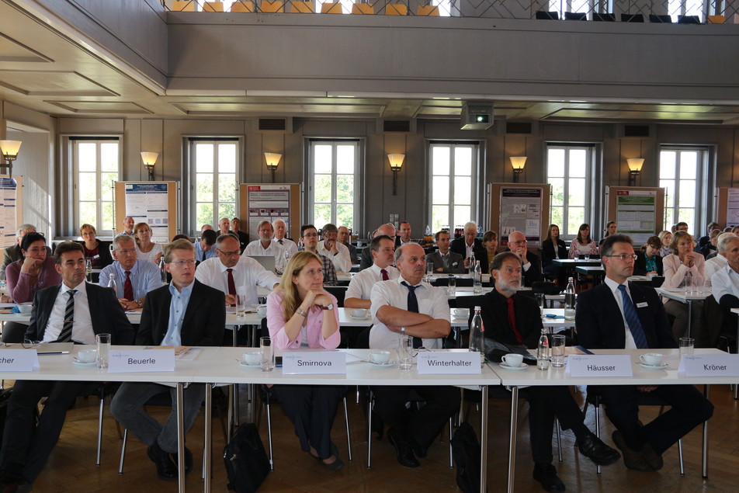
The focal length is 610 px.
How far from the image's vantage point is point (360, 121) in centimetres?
1269

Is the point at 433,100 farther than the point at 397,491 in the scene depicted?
Yes

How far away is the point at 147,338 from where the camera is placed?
3.88m

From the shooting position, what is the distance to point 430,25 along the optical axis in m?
9.38

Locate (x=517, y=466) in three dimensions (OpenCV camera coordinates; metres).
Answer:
(0.92, 1.37, 3.78)

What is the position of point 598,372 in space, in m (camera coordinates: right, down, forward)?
(1.12, 0.62, 2.99)

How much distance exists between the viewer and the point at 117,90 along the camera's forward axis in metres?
9.41

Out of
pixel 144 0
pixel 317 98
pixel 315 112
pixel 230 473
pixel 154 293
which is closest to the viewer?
pixel 230 473

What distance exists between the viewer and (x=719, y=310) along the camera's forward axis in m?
5.29

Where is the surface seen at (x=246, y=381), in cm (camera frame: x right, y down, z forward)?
(-58, 63, 285)

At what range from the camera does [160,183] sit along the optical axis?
12.4 meters

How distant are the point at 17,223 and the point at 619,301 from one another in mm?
10120

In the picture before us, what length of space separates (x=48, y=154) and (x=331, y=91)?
650 centimetres

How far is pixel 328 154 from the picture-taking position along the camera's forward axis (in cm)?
1293

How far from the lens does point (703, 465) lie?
360cm

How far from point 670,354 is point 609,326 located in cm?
39

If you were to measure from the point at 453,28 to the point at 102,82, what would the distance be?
5306 mm

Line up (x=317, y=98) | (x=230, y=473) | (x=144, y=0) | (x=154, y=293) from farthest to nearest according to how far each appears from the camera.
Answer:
(x=317, y=98) → (x=144, y=0) → (x=154, y=293) → (x=230, y=473)

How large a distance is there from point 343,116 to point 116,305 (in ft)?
29.7

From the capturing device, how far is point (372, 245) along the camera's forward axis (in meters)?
5.71

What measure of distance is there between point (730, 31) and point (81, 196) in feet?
41.0

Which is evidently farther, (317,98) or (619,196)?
(619,196)

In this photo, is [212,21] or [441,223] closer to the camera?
[212,21]
